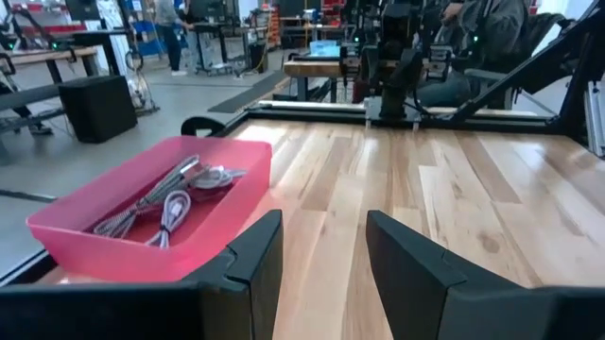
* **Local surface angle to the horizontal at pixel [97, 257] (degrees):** 86
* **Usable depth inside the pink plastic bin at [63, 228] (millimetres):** 56
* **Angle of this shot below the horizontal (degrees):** 26
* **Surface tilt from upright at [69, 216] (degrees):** 3
